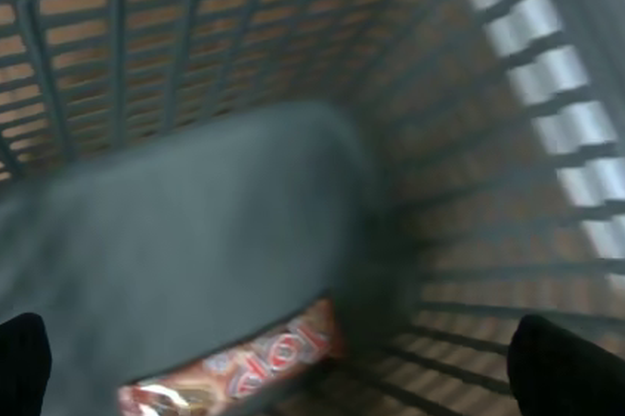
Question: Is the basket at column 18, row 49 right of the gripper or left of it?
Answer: left

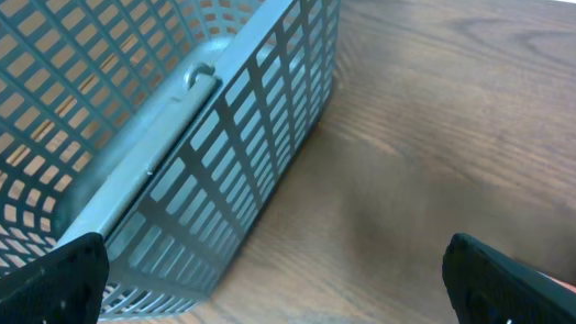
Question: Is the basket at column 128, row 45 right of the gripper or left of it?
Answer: left

